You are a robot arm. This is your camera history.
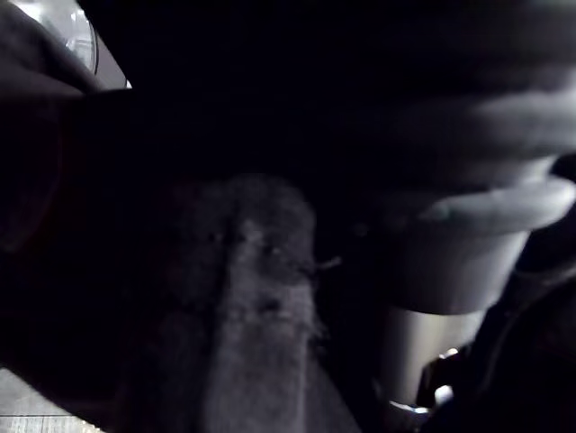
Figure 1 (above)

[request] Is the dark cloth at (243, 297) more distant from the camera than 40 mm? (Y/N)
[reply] Y
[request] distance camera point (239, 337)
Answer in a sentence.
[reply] The estimated depth of point (239, 337) from the camera is 70 mm.
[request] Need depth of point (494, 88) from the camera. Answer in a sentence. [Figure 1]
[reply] Along the camera's viewing axis, point (494, 88) is 52 mm out.
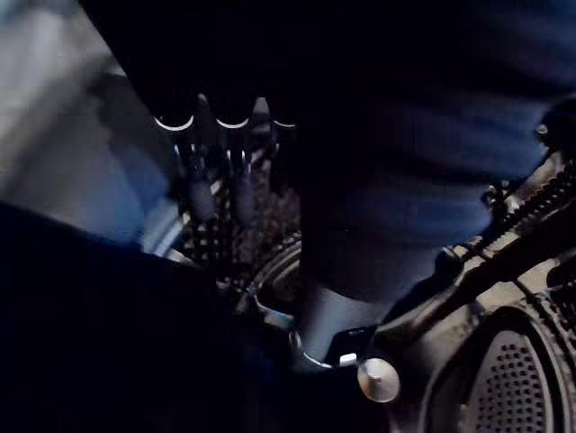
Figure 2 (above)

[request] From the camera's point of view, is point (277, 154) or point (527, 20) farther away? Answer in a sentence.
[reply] Of point (527, 20) and point (277, 154), the one with the larger depth is point (277, 154).
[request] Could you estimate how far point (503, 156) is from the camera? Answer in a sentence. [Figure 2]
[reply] In camera coordinates, point (503, 156) has a depth of 52 mm.
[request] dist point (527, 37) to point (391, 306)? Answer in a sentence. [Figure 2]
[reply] The distance from point (527, 37) to point (391, 306) is 109 mm.
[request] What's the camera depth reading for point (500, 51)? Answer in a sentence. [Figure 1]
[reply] The photo places point (500, 51) at a depth of 62 mm.
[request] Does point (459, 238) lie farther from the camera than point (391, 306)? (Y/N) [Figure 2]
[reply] N
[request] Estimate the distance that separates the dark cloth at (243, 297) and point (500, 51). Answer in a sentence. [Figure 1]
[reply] The distance from the dark cloth at (243, 297) to point (500, 51) is 85 mm.
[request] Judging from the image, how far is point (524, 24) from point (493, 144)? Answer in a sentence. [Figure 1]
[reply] The distance from point (524, 24) to point (493, 144) is 29 mm.
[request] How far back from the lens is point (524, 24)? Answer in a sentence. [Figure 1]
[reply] Point (524, 24) has a depth from the camera of 58 mm.
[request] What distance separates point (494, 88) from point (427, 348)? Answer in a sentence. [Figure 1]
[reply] The direct distance between point (494, 88) and point (427, 348) works out to 59 mm.
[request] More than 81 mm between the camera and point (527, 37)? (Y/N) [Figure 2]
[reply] N
